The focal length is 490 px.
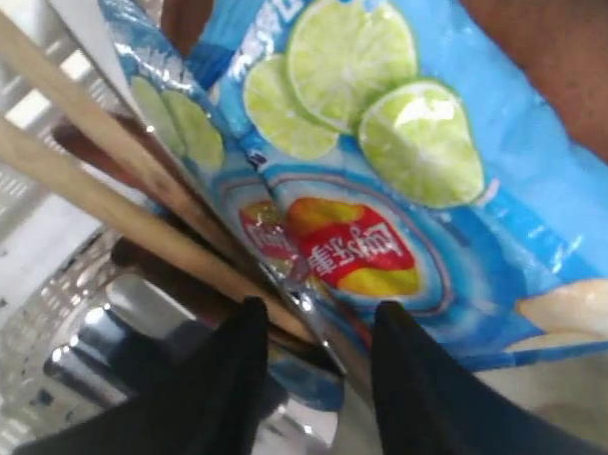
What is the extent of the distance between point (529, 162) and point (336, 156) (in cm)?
3.8

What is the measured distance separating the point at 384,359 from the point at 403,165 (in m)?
0.041

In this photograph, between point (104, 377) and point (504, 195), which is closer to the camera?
point (504, 195)

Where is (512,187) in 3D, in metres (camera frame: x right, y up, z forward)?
(0.040, 0.008, 0.094)

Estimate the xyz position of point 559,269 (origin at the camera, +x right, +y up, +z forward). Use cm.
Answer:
(5.1, -0.8, 10.0)

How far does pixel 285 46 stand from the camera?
0.303ft

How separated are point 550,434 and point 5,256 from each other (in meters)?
0.166

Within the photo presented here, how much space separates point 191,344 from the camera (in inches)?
4.89

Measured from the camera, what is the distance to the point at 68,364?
4.72 inches

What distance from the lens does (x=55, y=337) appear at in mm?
120

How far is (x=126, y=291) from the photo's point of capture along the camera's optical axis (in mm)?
119

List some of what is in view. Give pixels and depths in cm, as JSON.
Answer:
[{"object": "chopsticks", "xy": [108, 209], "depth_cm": 9.3}, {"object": "blue chip bag", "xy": [389, 192], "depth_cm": 10.4}]

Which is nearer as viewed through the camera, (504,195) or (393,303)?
(504,195)

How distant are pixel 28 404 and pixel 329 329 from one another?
0.255ft

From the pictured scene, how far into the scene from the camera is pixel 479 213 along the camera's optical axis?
0.315ft

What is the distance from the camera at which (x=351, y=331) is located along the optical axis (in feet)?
0.503

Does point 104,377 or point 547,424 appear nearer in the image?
point 547,424

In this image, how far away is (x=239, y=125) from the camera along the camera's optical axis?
0.368ft
